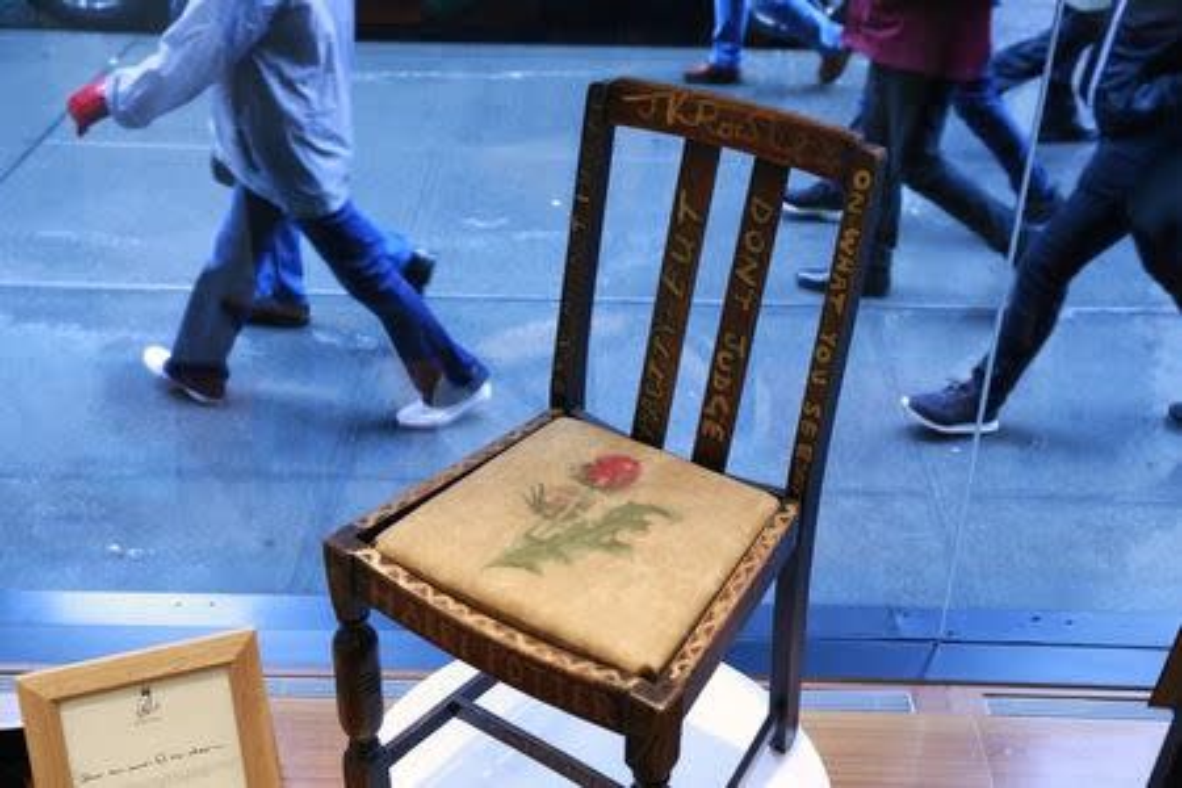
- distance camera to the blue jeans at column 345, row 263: 4839mm
